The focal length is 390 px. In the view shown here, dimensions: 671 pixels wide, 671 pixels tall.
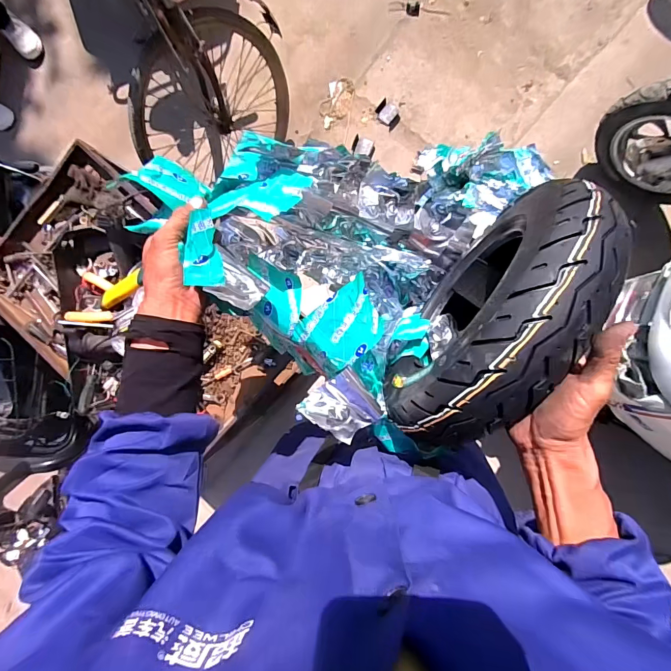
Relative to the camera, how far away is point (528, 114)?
1296mm

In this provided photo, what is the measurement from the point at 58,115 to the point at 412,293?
1.639m

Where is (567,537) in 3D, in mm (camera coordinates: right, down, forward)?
(207, 181, 344)

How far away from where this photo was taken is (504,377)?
1.060ft

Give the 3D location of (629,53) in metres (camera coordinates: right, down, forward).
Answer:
(0.928, -0.890, 1.218)

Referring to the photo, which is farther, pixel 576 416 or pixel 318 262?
pixel 318 262

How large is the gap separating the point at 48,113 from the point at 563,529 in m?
2.024

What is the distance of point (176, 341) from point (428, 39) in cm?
148.3

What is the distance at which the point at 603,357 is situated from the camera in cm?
30.7

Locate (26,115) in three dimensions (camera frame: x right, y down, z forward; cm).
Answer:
(-119.3, -84.8, 148.9)

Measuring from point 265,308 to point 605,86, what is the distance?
1.459 m

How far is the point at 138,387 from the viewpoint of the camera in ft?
1.258

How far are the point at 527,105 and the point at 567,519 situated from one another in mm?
1409

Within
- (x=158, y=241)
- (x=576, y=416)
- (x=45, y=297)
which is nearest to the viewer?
(x=576, y=416)

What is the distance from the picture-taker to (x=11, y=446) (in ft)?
3.777

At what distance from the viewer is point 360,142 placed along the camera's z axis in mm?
1411

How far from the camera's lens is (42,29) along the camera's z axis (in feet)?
4.881

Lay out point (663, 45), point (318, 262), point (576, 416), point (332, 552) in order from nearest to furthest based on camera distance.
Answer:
1. point (332, 552)
2. point (576, 416)
3. point (318, 262)
4. point (663, 45)

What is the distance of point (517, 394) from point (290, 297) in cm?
25.9

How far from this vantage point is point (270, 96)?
1319 millimetres

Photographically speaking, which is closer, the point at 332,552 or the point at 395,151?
the point at 332,552

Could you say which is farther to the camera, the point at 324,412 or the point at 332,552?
the point at 324,412

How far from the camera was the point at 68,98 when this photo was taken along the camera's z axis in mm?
1484
